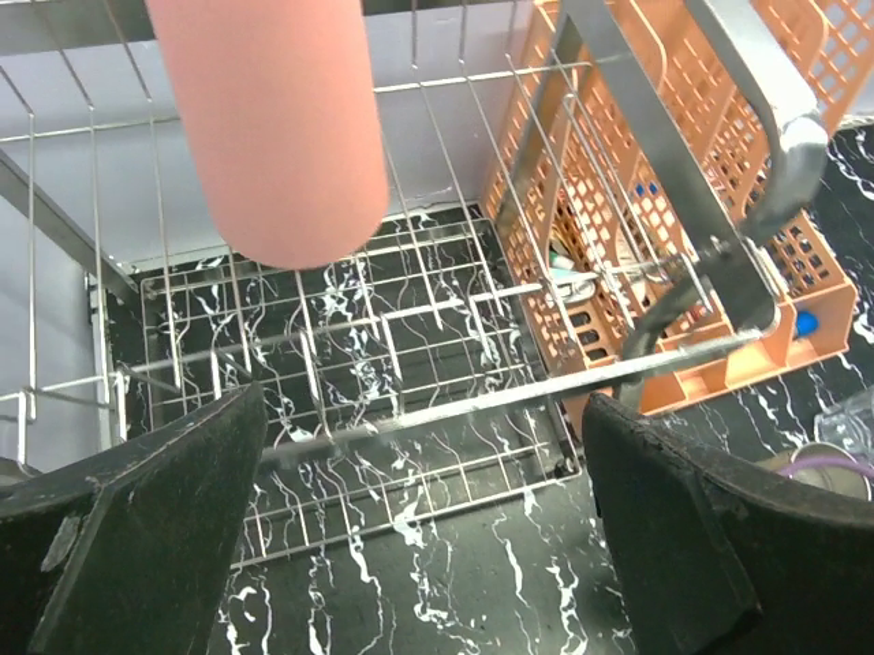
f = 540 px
How far is the pink tumbler from the closed-fingertip point along each camera axis (x right, y down, z forward)? Report x, y, z in cm, measured from the fingertips.
=> -4.7, -9.7, 1.3
